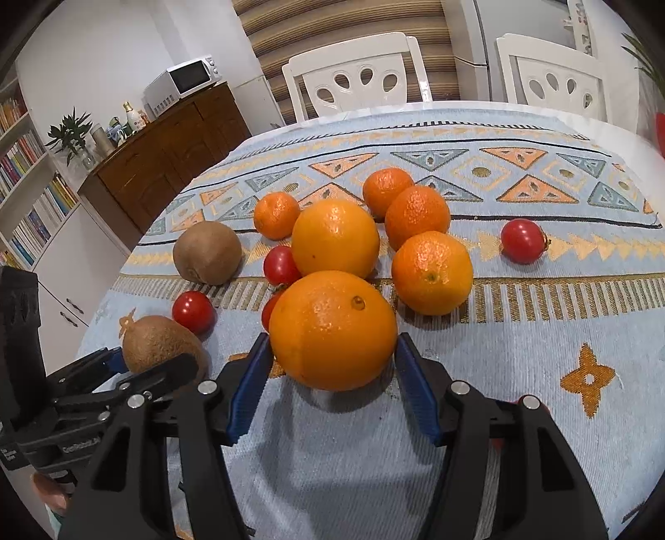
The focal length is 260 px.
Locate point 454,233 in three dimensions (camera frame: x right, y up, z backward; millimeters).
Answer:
(86, 29, -167)

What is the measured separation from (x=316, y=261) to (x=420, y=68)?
0.630 metres

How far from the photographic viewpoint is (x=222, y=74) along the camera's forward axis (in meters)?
1.358

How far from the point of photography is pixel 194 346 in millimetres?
142

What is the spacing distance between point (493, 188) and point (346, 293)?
174mm

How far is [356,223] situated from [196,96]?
1653mm

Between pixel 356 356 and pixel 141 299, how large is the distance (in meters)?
0.268

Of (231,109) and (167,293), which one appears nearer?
(167,293)

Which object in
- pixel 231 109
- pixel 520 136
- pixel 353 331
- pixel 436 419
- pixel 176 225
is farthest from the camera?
pixel 231 109

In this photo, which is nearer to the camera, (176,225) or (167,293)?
(167,293)

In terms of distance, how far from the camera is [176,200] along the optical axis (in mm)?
382

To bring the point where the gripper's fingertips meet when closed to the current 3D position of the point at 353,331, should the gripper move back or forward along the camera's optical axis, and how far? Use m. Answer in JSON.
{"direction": "back", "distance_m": 0.032}

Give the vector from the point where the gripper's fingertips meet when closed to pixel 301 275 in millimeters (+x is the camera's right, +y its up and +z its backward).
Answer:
(-22, 36, -39)

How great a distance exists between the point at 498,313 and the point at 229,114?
1.860 m

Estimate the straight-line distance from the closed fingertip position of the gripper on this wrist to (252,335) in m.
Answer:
0.066

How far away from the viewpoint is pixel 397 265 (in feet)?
0.423

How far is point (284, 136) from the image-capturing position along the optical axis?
451mm

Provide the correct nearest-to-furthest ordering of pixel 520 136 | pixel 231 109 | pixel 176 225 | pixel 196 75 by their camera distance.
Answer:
pixel 520 136
pixel 176 225
pixel 196 75
pixel 231 109

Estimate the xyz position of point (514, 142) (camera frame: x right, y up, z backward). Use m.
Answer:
(0.207, 0.150, -0.209)

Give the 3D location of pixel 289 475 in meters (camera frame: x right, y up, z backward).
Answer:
(-0.022, -0.103, -0.100)

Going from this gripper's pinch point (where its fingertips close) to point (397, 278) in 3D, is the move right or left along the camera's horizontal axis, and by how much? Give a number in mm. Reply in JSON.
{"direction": "right", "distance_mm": 32}

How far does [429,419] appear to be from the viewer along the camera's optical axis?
0.220 feet

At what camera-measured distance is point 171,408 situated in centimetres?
6.4

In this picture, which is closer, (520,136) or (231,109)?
(520,136)

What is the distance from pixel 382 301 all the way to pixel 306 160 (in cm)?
25.5

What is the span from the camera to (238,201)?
11.45 inches

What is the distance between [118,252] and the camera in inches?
43.80
